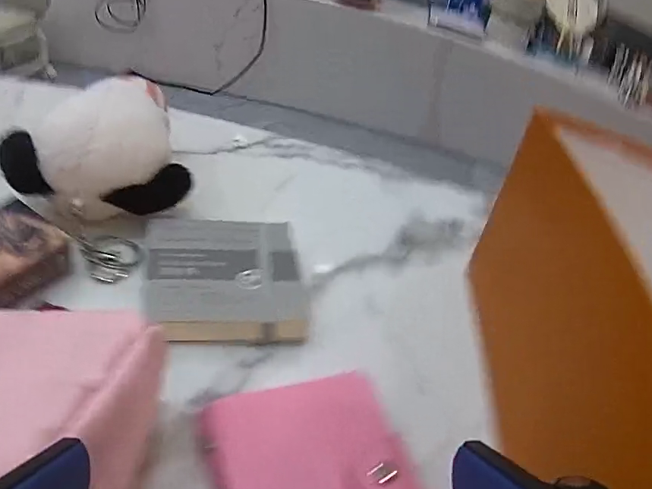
1. depth of the grey notebook
28.5 cm.
2. I'm about to grab the grey notebook. How wide is it?
7.9 cm.
